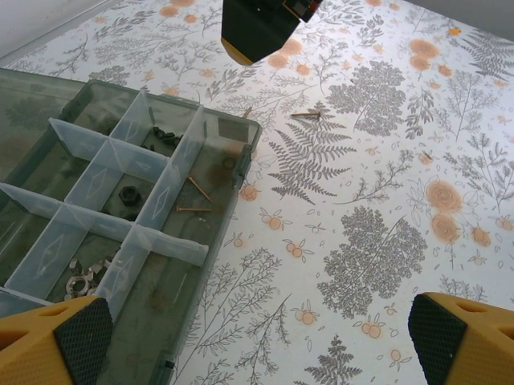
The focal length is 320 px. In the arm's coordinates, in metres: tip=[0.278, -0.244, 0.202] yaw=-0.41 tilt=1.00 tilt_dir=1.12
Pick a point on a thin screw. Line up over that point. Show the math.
Thin screw: pixel (189, 176)
Going straight down, the gripper lands at: (247, 360)
Error right in the image ~ -0.063 m
Error up in the image ~ 0.177 m
Image right, in the arm's axes = (cos(yaw), sin(yaw)) = (cos(-0.41), sin(-0.41)) = (0.917, -0.399)
Image up, in the arm's axes = (-sin(yaw), cos(yaw)) = (0.399, 0.917)
Move = error right * image right + error up * image up = -0.063 * (0.917, -0.399) + 0.177 * (0.399, 0.917) = (0.013, 0.187) m
Target = tip + move = (0.278, -0.244) + (0.013, 0.187) = (0.291, -0.057) m
Length of the move = sqrt(0.013**2 + 0.187**2) = 0.187 m
Already lined up (within 0.02 m)? 0.187 >= 0.02, so no
